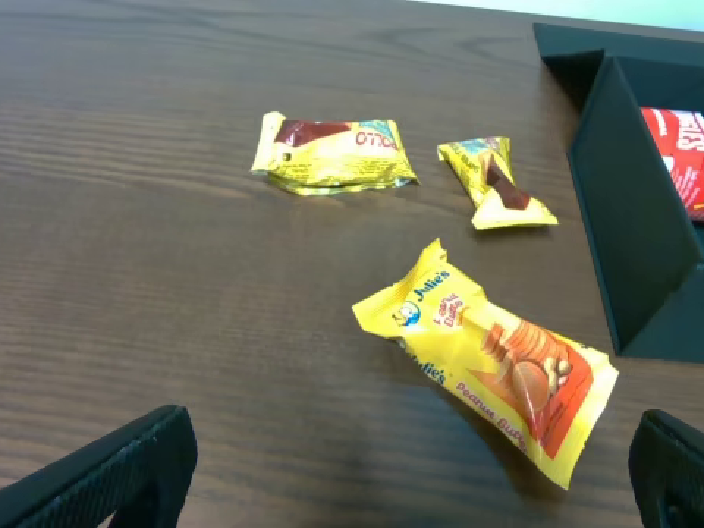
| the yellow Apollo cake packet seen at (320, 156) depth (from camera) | 29.9cm |
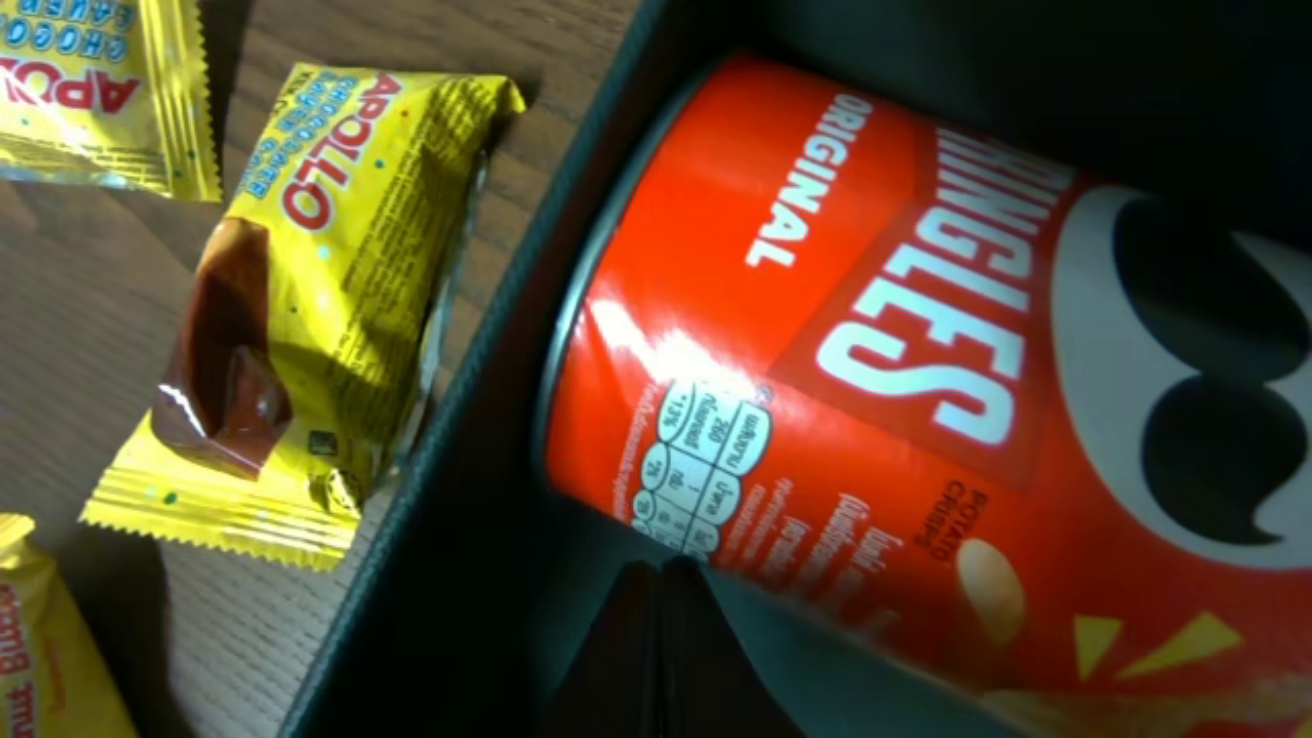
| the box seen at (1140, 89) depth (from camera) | 11.8cm |
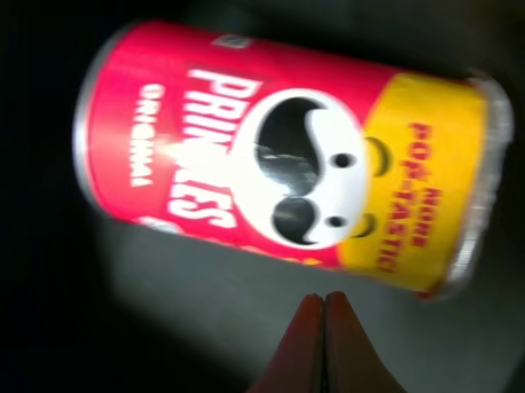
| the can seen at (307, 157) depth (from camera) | 8.8cm |
